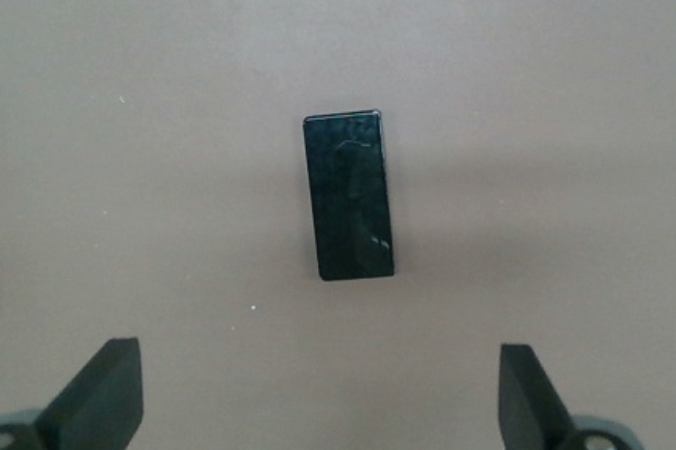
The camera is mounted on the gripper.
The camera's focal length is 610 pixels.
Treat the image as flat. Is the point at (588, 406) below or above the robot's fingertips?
Below
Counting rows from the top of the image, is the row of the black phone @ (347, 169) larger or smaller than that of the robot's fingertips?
Smaller
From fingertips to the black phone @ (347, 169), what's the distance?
Around 40.2 cm
